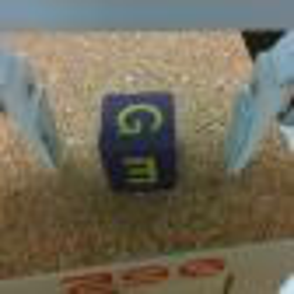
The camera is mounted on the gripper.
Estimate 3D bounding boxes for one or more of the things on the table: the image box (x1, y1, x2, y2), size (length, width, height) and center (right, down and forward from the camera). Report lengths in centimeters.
purple letter cube: [98, 91, 175, 189]; [3.5, 3.3, 3.6]; [-0.3, -0.1, 18.2] cm

